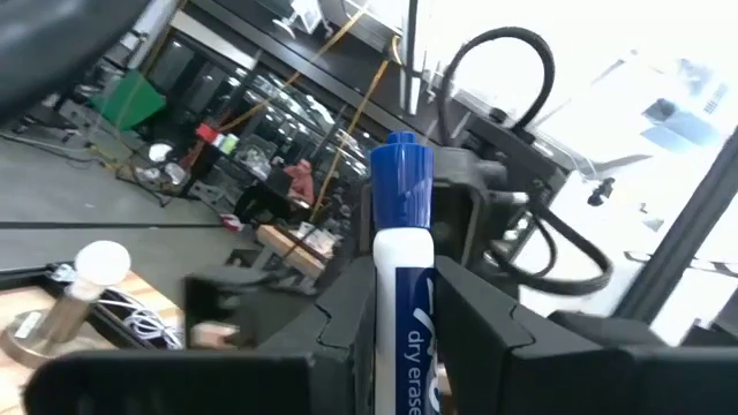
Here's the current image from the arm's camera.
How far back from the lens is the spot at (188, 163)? 4.38 m
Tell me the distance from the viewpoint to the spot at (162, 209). 3.71 m
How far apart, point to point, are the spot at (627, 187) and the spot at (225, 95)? 4.57 m
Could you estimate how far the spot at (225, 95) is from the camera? 4.43 m
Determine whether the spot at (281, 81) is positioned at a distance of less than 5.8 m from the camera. yes
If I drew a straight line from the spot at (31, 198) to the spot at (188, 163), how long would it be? 1.96 m
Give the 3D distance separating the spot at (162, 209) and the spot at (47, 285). 3.55 m
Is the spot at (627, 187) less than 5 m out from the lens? yes
